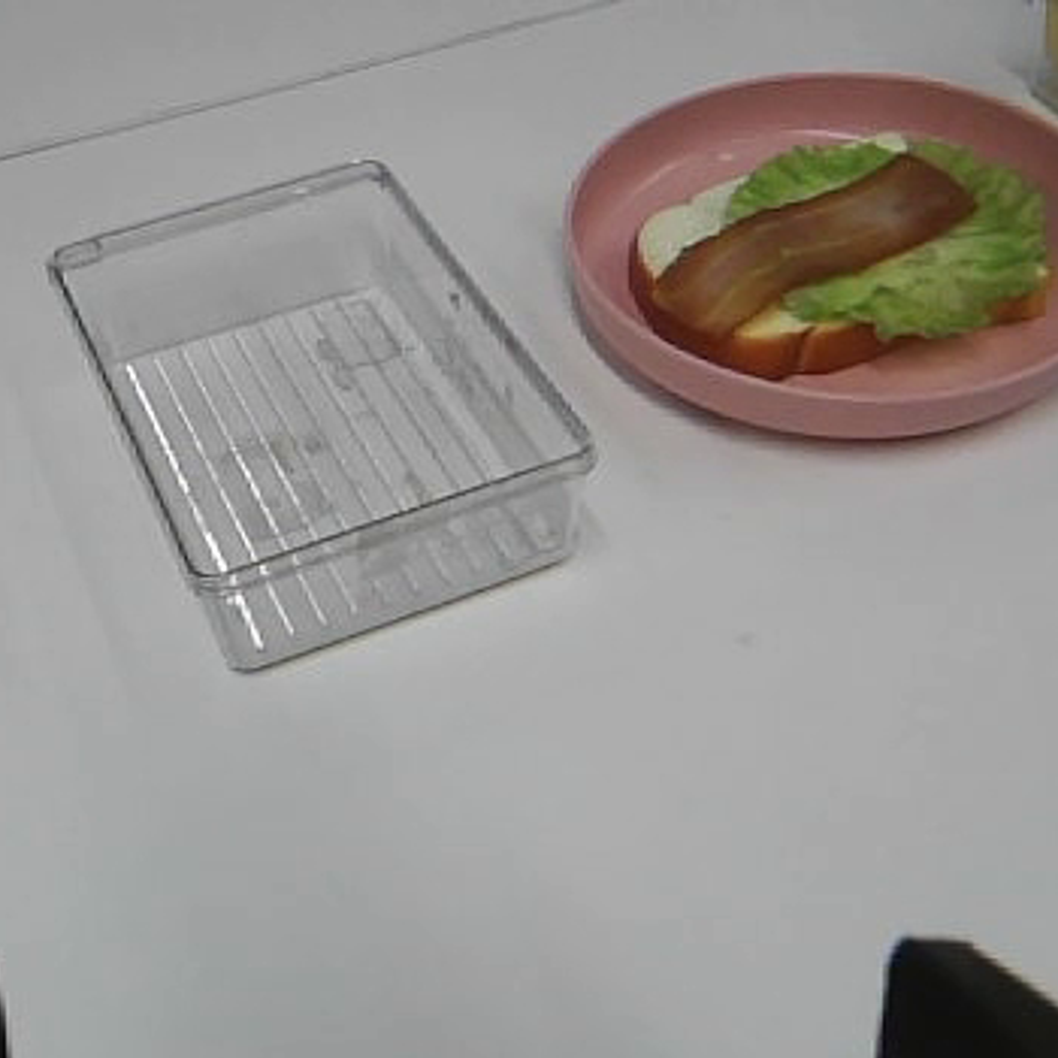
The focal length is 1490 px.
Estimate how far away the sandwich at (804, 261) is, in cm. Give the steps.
Real size ≈ 15.5 cm
Edge pixels: (639, 306), (1042, 198)
Size in the image = √((1042 − 639)² + (306 − 198)²) = 417 px
Depth = focal length × real size ÷ size in the image = 1490 × 15.5 ÷ 417 = 55.4 cm
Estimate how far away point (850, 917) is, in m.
0.40
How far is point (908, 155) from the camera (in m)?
0.58
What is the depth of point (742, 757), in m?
0.44
